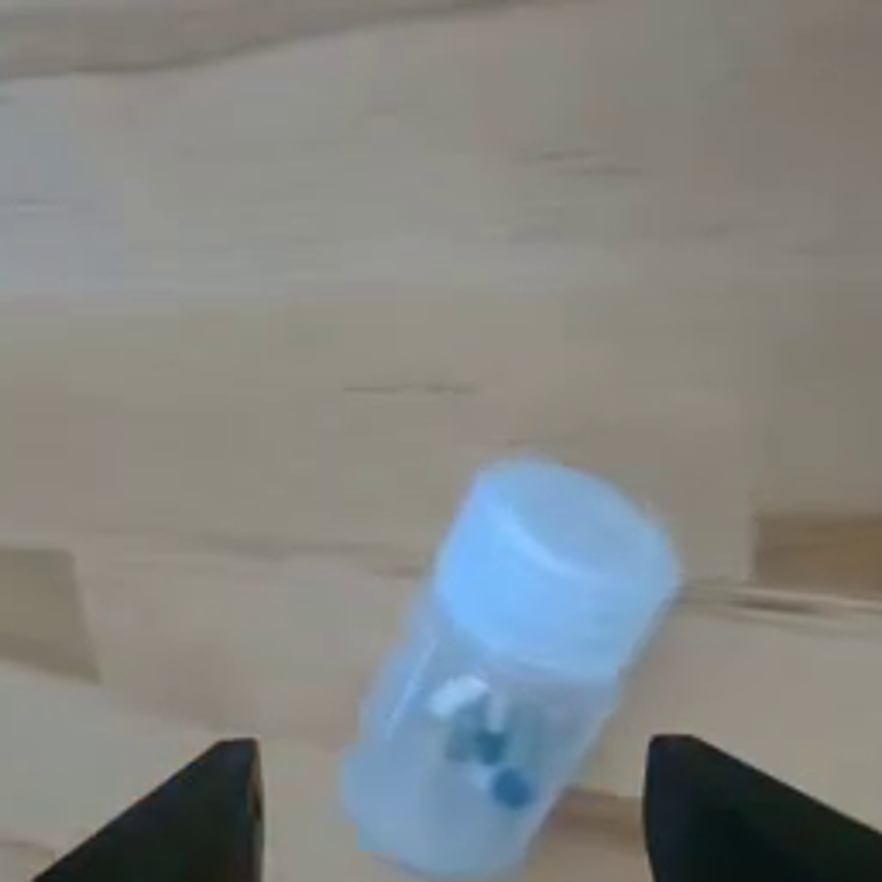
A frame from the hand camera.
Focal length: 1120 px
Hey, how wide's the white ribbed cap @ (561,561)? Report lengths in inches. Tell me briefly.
The white ribbed cap @ (561,561) is roughly 1.4 inches across.

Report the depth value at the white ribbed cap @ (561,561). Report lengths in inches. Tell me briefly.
The white ribbed cap @ (561,561) is at a depth of 6.7 inches.

